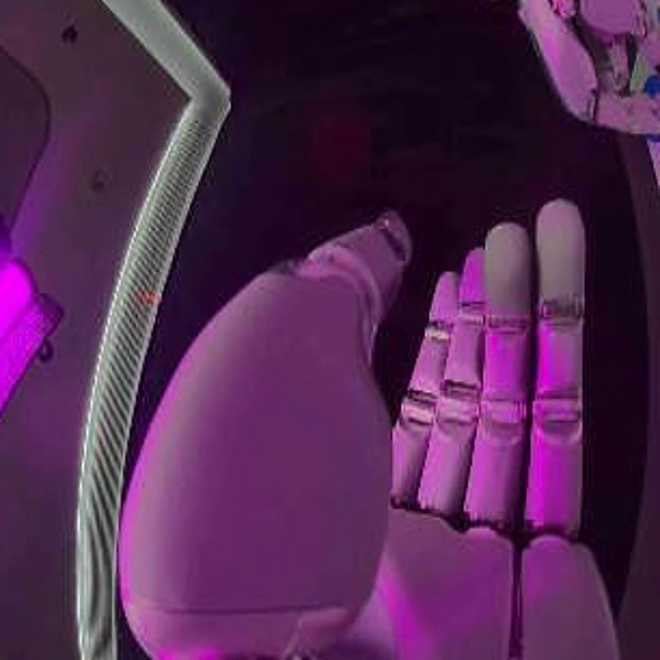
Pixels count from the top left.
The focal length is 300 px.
Operator: What depth would a depth sensor at the camera report for the point at (124, 270)?
Robot: 118.8 cm
Operator: How far does the point at (100, 449) lie from the point of view of this shot?
Robot: 107.8 cm
Operator: closest to cam between the point at (100, 203) and the point at (167, 156)?
Robot: The point at (100, 203)
Operator: How far is the point at (124, 270) from the point at (100, 449)?
Robot: 66.0 cm
